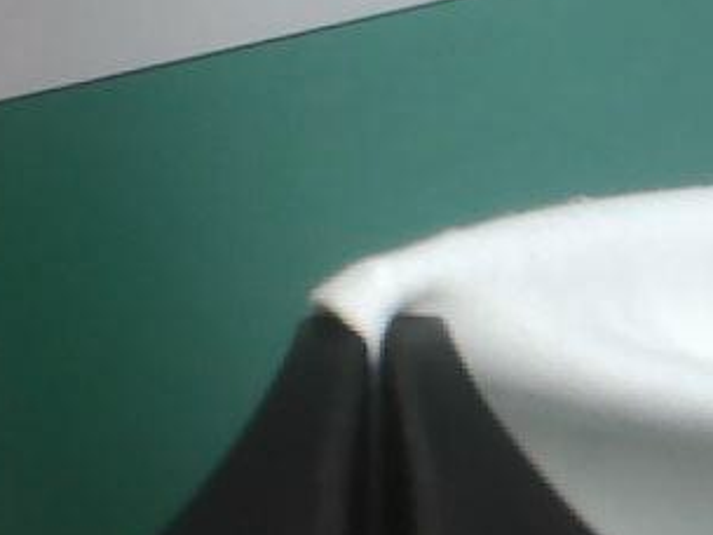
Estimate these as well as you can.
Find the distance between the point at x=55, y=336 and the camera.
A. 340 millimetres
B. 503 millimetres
B. 503 millimetres
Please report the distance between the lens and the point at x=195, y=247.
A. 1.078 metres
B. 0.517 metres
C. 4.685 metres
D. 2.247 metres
B. 0.517 metres
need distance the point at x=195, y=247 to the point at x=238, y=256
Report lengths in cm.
2.0 centimetres
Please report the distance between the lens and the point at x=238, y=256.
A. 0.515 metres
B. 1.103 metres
A. 0.515 metres
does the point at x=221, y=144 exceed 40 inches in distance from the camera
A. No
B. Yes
A. No
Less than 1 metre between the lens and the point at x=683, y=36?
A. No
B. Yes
B. Yes
